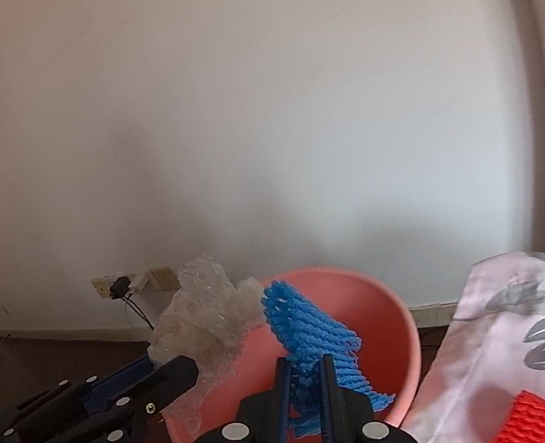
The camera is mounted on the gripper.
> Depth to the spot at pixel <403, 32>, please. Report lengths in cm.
It's roughly 49.1 cm from the lens.
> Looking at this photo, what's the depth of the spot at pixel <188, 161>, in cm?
Approximately 75.9 cm.
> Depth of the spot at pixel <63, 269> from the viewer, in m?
1.174 m or so.
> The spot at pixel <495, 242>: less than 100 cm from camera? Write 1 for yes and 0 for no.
1
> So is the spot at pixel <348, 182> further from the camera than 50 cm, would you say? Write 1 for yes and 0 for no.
1
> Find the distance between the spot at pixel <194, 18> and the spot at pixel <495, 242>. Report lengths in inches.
Approximately 31.2 in.
